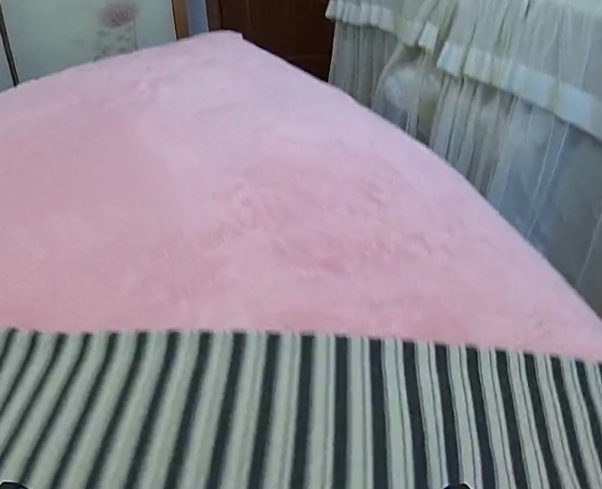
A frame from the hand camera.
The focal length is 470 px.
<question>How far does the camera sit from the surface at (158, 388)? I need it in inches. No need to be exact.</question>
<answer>9 inches.</answer>
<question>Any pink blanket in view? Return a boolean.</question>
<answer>True</answer>
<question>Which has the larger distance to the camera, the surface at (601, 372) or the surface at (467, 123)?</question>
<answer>The surface at (467, 123).</answer>
